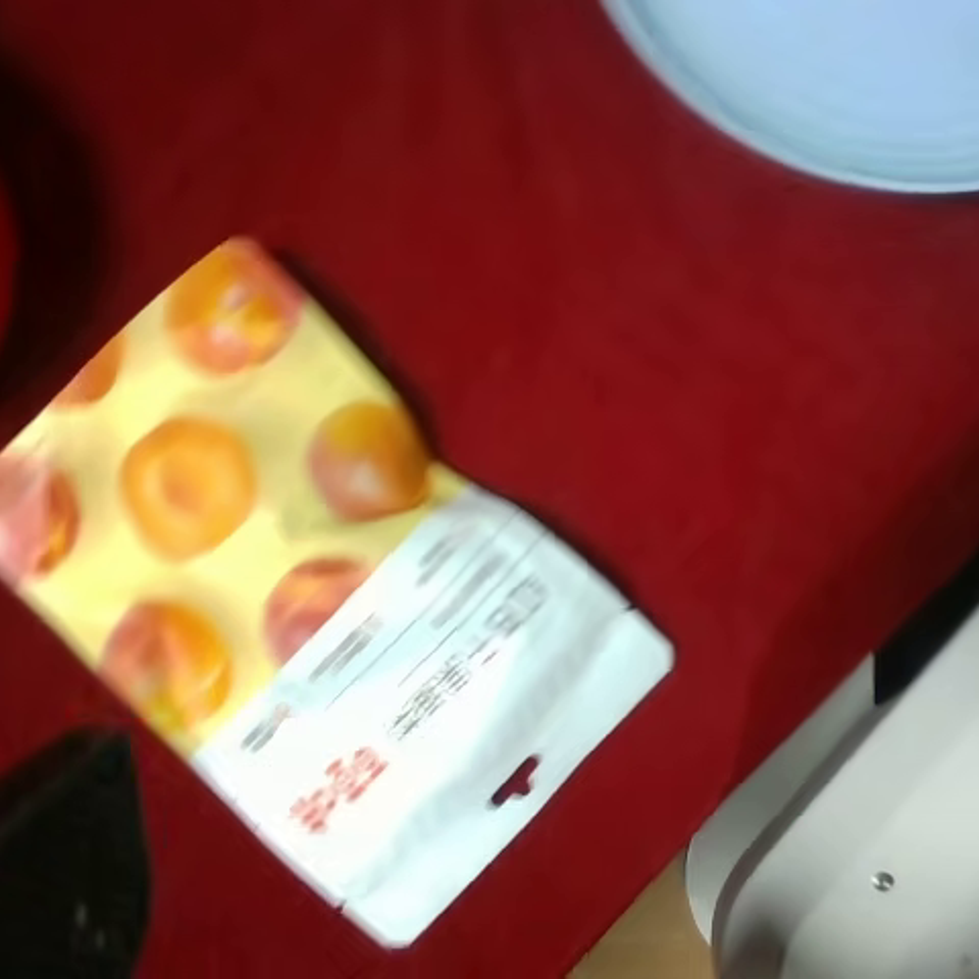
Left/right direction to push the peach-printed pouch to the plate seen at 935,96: right.
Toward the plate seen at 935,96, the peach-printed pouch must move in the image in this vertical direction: up.
